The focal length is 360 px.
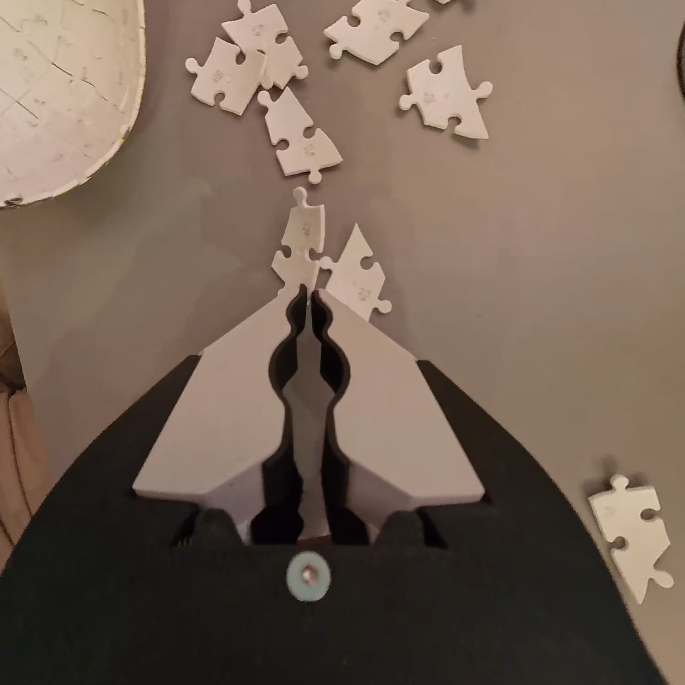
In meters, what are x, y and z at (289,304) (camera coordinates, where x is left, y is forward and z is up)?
(0.018, 0.116, 0.013)

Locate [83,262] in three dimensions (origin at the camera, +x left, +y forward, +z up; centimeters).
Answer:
(12.5, 16.1, 3.8)

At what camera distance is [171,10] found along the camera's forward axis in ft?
0.507

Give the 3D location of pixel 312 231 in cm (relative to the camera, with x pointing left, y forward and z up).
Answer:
(1.4, 15.1, 4.7)

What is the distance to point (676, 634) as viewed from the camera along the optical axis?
0.529 ft

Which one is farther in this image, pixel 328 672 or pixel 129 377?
pixel 129 377

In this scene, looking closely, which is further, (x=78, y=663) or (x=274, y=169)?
(x=274, y=169)

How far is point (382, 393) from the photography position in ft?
0.285

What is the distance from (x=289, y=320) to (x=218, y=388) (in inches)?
1.36

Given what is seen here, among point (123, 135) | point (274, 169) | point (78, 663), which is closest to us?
point (78, 663)

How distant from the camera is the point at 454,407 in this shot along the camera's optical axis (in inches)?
3.35

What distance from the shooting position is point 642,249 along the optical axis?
0.156m

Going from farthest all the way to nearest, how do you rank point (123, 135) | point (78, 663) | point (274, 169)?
point (274, 169), point (123, 135), point (78, 663)

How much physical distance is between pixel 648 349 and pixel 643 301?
0.75 inches

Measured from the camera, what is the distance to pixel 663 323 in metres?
0.157

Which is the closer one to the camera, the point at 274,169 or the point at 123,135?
the point at 123,135

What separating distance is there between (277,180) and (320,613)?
0.510 ft

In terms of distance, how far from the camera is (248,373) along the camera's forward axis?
8.8cm

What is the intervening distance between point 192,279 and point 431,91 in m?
0.131

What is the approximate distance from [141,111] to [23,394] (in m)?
0.226

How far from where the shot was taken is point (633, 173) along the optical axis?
15.4cm

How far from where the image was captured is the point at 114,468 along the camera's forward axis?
0.065m

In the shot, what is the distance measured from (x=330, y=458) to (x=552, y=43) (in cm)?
18.6
